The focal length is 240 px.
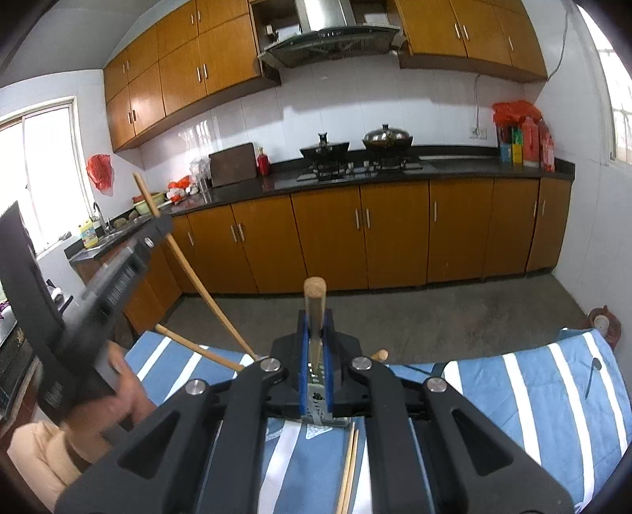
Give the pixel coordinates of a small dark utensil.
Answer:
(591, 375)

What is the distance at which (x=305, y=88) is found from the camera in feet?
4.855

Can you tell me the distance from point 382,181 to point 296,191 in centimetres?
47.0

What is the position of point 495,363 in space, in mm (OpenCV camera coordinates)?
(342, 200, 331)

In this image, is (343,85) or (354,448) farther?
(343,85)

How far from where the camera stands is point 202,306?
1.766m

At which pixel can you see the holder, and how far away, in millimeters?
[316, 397], 265 millimeters

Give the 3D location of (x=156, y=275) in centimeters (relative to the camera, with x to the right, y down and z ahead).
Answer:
(-123.2, 13.9, 159.3)

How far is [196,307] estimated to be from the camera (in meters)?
1.774

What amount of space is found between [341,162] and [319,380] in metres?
1.419

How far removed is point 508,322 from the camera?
3.419ft

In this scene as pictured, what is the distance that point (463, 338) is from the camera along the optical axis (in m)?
1.076

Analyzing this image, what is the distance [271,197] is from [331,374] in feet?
4.414

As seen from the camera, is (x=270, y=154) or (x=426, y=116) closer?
(x=426, y=116)

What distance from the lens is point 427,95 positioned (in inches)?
52.65

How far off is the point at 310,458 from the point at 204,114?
2279mm

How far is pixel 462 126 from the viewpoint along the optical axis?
4.552ft

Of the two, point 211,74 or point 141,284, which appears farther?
point 141,284

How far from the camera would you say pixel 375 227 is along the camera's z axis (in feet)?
4.356
